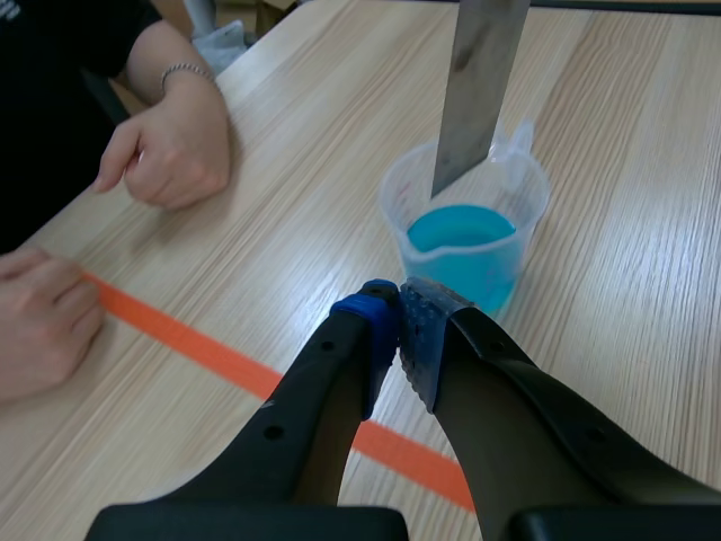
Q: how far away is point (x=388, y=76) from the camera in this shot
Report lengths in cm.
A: Around 49.0 cm
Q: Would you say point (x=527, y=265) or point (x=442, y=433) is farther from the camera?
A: Point (x=527, y=265)
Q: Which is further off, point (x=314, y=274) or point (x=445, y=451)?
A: Point (x=314, y=274)
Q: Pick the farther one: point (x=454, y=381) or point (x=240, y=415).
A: Point (x=240, y=415)
